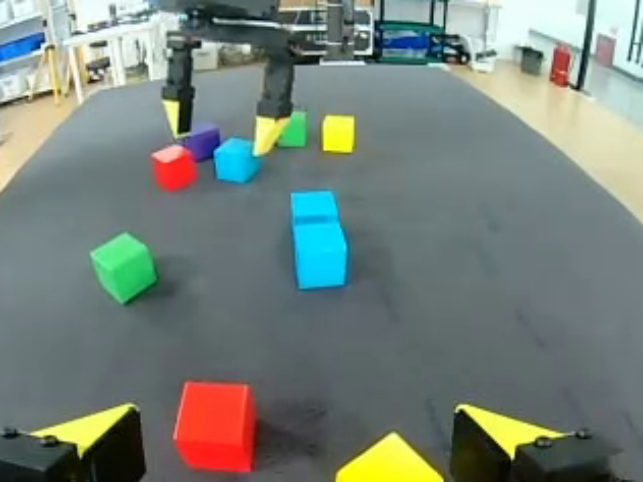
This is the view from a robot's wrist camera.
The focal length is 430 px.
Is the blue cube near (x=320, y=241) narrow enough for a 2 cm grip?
no
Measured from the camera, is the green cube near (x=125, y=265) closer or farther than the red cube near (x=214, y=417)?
farther
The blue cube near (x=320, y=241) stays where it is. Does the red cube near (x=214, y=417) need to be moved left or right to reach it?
right
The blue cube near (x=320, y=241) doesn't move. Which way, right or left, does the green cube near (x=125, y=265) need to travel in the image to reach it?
right
